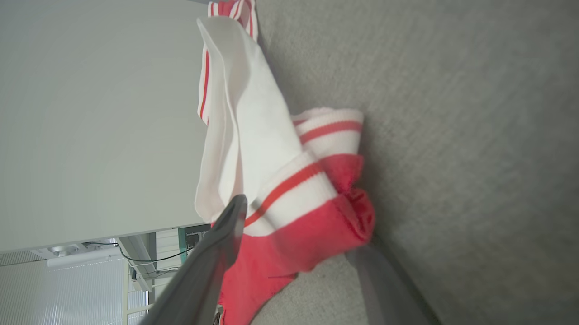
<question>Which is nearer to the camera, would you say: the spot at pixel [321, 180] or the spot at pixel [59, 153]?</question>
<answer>The spot at pixel [321, 180]</answer>
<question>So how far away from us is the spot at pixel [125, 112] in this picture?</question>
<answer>Approx. 59.5 centimetres</answer>
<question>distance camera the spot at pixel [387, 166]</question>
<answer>Approx. 7.5 centimetres</answer>
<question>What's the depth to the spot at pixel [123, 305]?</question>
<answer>Approx. 161.7 centimetres</answer>
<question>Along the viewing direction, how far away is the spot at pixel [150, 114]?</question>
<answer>Approx. 62.2 centimetres</answer>
